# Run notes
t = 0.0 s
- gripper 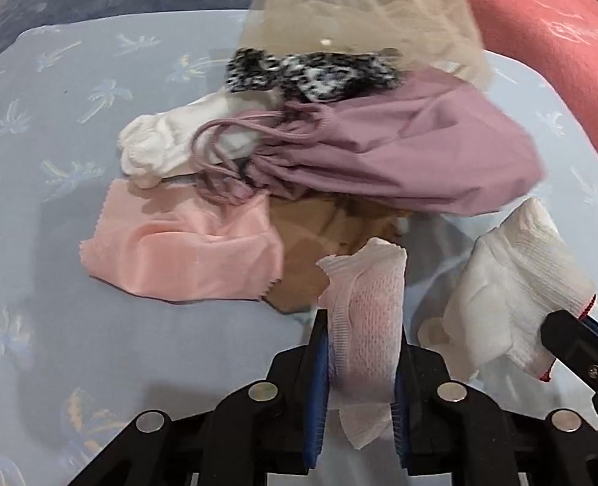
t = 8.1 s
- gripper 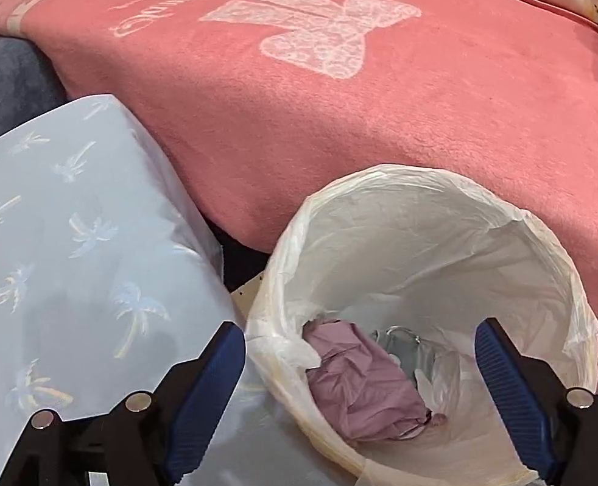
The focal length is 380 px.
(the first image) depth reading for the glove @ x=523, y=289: 13.7 centimetres
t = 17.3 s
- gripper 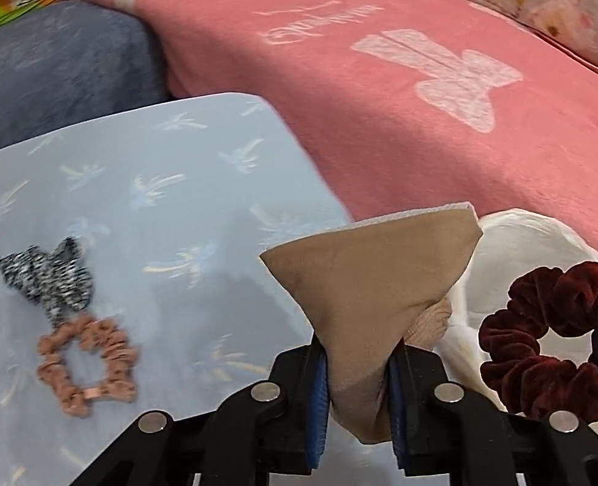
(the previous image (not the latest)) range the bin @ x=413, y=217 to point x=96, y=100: 36.2 centimetres
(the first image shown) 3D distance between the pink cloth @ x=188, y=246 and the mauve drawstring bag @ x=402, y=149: 10.6 centimetres
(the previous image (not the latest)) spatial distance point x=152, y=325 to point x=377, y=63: 31.1 centimetres
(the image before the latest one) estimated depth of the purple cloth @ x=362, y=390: 34.4 centimetres
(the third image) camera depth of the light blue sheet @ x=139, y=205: 30.4 centimetres
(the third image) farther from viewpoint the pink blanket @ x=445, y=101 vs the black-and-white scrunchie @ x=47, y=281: the pink blanket
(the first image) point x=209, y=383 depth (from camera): 16.0 centimetres
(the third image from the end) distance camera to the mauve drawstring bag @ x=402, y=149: 14.1 centimetres
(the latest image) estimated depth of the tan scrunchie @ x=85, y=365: 21.7 centimetres
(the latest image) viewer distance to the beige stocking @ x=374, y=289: 9.8 centimetres
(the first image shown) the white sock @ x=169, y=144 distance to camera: 16.8 centimetres
